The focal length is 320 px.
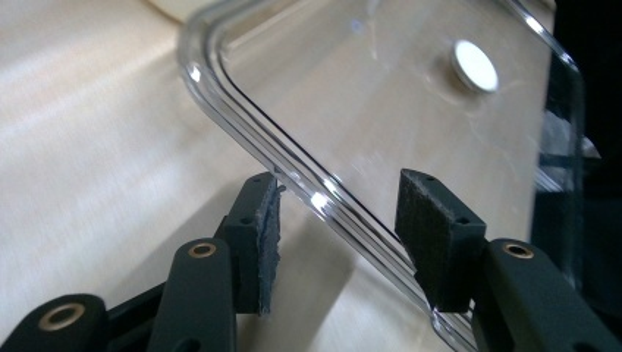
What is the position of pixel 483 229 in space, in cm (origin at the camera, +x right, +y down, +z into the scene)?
(3.7, 1.1, 6.8)

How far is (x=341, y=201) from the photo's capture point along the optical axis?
0.419 ft

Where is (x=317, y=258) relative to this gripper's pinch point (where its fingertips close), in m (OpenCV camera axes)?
(-0.007, 0.022, 0.000)

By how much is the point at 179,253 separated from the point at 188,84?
0.270 ft

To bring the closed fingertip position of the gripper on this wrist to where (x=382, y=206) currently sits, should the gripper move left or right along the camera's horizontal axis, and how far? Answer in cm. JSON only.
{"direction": "right", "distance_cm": 2.0}

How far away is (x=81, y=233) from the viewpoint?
9.0 centimetres

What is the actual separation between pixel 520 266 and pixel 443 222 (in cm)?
1.7

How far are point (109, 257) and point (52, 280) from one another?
0.013 metres

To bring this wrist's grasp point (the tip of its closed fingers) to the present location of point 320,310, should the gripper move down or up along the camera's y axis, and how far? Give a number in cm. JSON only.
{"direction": "down", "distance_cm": 3.7}

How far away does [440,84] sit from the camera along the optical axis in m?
0.190

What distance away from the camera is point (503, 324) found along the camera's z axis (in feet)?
0.203

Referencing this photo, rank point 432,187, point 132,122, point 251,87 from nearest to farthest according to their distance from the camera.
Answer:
point 432,187, point 132,122, point 251,87

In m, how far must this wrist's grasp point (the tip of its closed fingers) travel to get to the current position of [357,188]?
0.023

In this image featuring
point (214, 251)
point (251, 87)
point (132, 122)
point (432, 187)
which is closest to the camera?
point (214, 251)

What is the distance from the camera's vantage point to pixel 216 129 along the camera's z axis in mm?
120

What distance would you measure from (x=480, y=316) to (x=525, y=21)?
32.4 cm

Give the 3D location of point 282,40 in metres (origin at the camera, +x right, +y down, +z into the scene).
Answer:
(-0.014, -0.067, 0.155)

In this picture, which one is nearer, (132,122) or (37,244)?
(37,244)

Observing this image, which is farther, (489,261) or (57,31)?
(57,31)

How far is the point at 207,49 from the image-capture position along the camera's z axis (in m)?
0.135

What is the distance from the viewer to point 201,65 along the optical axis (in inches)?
5.14

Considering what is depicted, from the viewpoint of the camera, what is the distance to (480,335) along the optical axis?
66 mm

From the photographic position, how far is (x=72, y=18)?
11.7cm

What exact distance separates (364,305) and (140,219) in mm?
80

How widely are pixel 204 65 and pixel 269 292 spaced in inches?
3.81

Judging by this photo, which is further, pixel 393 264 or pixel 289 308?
pixel 393 264

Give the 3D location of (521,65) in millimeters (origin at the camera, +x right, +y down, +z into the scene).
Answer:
(164, -86, 246)
